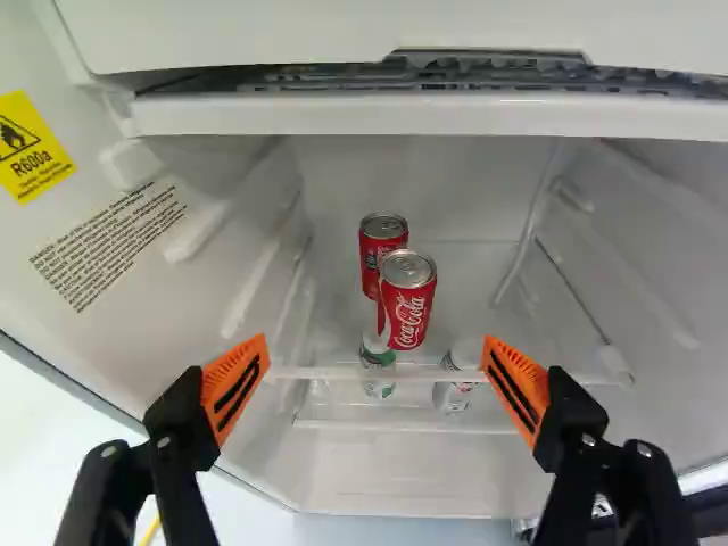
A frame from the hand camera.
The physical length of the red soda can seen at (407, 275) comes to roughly 110 mm.
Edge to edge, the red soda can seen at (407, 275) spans 50 mm.
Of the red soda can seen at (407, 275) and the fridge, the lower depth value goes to the red soda can.
